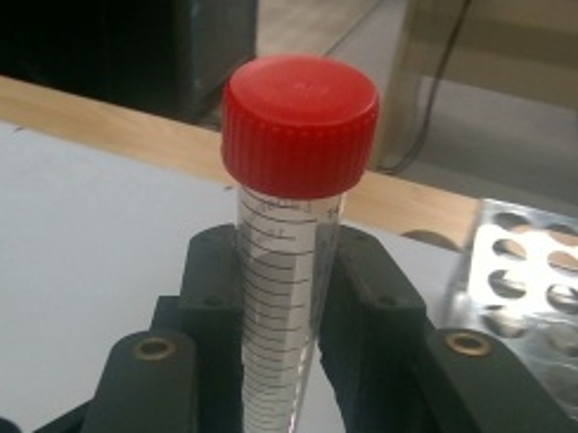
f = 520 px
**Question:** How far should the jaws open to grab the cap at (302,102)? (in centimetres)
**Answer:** 1.9

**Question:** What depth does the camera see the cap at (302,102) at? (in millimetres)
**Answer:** 62

